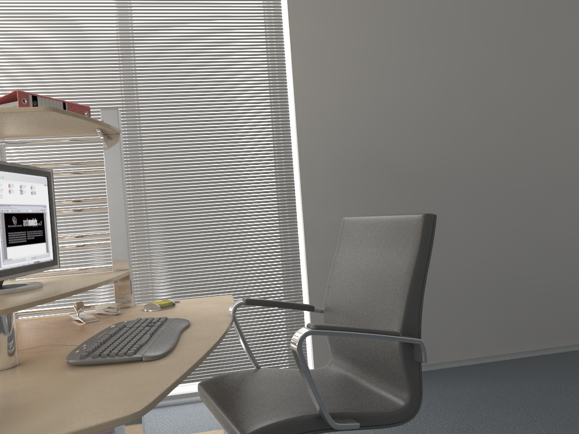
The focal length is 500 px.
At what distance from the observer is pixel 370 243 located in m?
1.70

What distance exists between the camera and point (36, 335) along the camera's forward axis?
65.4 inches

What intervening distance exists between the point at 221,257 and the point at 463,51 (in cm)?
208

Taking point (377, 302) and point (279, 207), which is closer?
point (377, 302)

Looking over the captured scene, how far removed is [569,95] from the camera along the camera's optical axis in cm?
345

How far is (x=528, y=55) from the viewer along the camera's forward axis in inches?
133

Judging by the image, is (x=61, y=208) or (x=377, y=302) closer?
(x=377, y=302)

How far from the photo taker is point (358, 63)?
3176 millimetres

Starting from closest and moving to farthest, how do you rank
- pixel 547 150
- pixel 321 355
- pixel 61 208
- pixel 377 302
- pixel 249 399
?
pixel 249 399
pixel 377 302
pixel 61 208
pixel 321 355
pixel 547 150

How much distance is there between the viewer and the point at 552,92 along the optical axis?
3.42 metres

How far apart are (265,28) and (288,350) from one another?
2025 mm

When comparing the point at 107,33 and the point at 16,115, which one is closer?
the point at 16,115

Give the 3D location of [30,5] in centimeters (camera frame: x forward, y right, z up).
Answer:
(290, -150, 122)

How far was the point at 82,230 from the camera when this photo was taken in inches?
116

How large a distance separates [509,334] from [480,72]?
5.76ft

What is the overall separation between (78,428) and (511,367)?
117 inches

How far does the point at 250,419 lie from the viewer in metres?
1.32

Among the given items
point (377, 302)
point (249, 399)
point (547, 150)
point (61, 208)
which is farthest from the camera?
point (547, 150)

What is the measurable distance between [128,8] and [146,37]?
0.64 ft

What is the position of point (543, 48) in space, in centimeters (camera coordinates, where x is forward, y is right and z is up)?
(341, 173, 114)

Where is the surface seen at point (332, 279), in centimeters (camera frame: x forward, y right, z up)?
(186, 16, -23)

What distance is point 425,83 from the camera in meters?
3.26

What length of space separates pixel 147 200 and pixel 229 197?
486 millimetres
